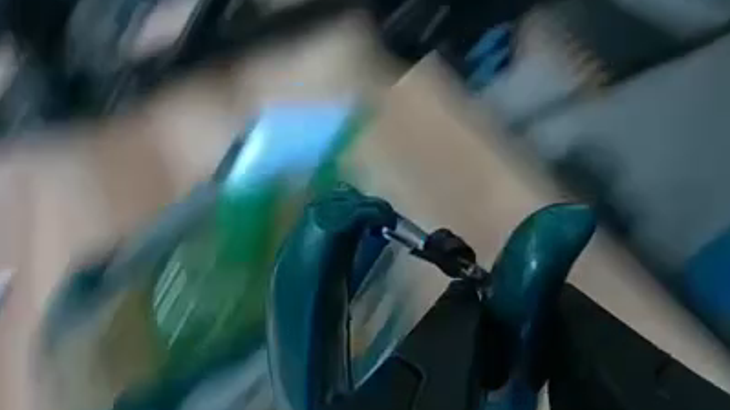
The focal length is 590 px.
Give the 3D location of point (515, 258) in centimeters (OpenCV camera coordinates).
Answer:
(2.4, 0.9, 9.3)

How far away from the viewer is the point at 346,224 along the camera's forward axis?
11.3 centimetres

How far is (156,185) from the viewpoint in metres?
0.63

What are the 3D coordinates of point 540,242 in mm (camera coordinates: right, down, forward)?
(28, 6, 91)

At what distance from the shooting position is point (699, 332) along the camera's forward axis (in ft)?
1.32

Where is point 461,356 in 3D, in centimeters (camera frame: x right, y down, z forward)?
(1.3, 2.0, 7.6)

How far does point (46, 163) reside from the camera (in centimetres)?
69.5

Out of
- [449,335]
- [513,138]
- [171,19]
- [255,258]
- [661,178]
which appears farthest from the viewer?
[661,178]

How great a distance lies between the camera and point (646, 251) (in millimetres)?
459

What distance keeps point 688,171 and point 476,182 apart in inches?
49.64

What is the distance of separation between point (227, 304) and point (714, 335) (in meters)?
0.34

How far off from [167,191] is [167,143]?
2.75 inches

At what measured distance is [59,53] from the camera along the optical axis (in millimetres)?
689

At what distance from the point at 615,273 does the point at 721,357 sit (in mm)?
100

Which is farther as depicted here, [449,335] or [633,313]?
[633,313]

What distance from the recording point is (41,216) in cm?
63.5

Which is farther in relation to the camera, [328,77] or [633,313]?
[328,77]

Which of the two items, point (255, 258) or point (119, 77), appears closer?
point (255, 258)

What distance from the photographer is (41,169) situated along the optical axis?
68.9cm

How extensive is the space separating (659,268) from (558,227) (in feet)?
1.35

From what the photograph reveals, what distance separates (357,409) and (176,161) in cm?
61.6

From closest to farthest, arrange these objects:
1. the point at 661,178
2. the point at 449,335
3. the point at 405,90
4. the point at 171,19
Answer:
1. the point at 449,335
2. the point at 405,90
3. the point at 171,19
4. the point at 661,178

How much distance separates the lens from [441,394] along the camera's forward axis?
0.07 meters
